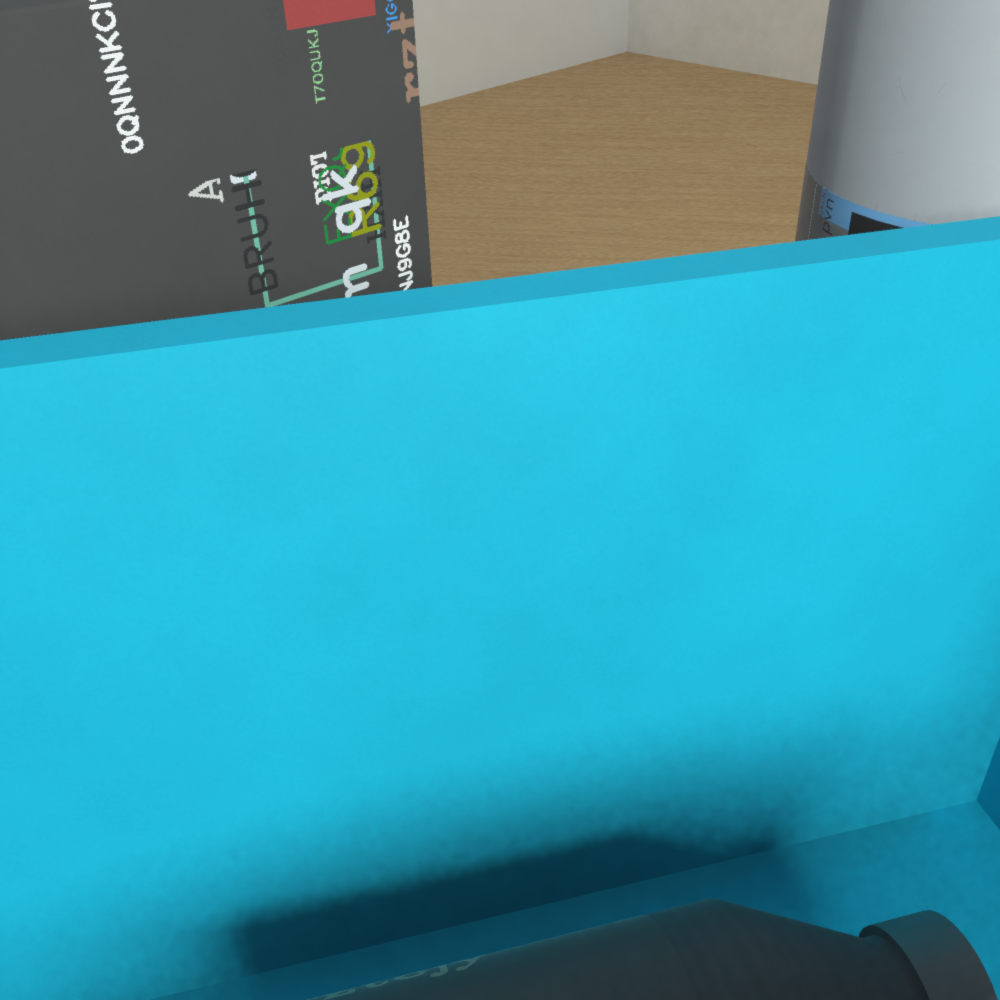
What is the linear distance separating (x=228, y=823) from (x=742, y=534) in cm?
12.4

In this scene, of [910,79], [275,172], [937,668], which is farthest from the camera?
[275,172]

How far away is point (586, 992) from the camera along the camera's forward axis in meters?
0.182

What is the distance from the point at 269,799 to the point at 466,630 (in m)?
0.058

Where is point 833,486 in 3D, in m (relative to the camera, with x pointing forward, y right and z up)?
(0.207, 0.067, 0.003)

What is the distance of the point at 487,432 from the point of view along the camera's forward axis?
7.09 inches

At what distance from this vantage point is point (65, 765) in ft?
0.652

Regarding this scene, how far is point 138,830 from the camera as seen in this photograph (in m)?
0.214

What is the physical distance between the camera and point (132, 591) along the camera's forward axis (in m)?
0.180

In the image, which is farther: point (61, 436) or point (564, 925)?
point (564, 925)

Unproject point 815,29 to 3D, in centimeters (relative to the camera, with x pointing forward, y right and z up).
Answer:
(355.2, 108.9, 162.5)

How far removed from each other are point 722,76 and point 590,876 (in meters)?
3.953

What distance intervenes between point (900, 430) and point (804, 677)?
0.066 m

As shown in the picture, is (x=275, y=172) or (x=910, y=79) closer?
(x=910, y=79)

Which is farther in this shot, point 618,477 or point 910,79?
point 910,79

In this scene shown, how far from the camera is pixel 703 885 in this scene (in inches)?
10.52

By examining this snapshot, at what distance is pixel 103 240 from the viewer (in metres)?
0.248

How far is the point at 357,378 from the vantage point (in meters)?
0.168

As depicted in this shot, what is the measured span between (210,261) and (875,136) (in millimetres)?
166

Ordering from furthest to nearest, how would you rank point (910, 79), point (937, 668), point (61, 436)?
point (937, 668), point (910, 79), point (61, 436)

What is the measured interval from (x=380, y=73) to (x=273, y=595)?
0.160 meters

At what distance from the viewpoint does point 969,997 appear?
19.3cm

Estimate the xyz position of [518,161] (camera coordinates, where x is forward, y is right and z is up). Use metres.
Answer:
(2.996, 0.054, 0.986)
